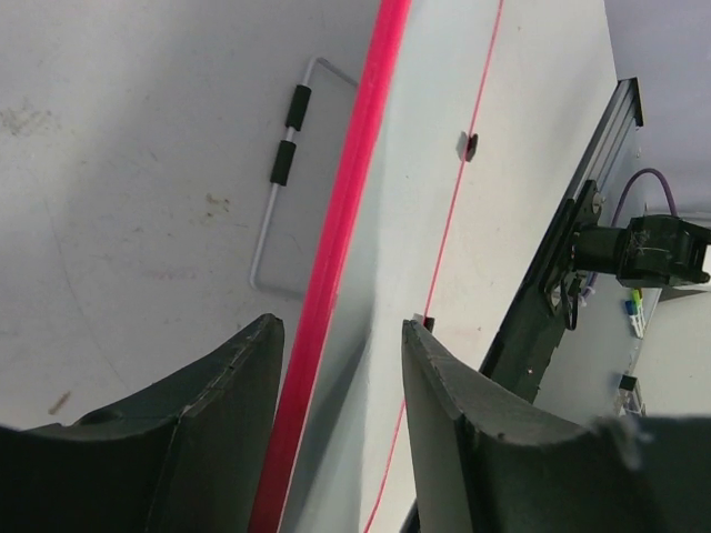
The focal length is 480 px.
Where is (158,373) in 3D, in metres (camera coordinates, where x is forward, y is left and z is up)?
(0.260, 0.107, -0.058)

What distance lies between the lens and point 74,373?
230mm

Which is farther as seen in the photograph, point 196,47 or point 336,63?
point 336,63

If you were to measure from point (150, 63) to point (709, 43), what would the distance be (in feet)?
2.469

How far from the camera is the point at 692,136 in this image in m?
0.770

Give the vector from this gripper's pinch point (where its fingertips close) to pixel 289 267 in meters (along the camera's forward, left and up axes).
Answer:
(0.166, 0.038, 0.018)

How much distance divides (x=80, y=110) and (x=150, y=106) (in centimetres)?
3.2

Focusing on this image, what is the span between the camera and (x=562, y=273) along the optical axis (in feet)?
2.093

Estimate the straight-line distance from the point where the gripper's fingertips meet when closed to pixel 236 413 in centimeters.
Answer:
5.7

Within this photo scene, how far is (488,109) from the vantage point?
461mm

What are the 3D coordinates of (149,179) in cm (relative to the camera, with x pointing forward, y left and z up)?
(24.3, 10.4, 4.4)

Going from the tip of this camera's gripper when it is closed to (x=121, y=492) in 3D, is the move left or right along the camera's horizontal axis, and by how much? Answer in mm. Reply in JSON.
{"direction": "left", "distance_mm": 22}

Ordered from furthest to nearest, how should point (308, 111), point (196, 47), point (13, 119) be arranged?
1. point (308, 111)
2. point (196, 47)
3. point (13, 119)

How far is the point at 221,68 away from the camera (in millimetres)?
262

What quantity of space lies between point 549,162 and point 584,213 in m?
0.130

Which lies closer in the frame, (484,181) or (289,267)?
(289,267)

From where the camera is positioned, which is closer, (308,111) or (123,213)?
(123,213)

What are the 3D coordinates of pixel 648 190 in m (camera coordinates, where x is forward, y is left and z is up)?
(0.878, -0.539, 0.140)

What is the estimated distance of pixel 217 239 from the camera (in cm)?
27.5

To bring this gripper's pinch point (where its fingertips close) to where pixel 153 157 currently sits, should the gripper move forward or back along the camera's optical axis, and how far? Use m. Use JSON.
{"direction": "forward", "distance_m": 0.094}

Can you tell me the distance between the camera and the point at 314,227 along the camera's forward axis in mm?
325

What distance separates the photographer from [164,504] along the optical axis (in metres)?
0.063

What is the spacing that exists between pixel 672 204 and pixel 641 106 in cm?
20.0

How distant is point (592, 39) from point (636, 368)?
2.398ft

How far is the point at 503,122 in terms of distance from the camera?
0.486m

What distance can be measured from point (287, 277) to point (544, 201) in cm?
39.2

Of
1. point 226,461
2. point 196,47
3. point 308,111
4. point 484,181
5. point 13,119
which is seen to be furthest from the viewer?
point 484,181
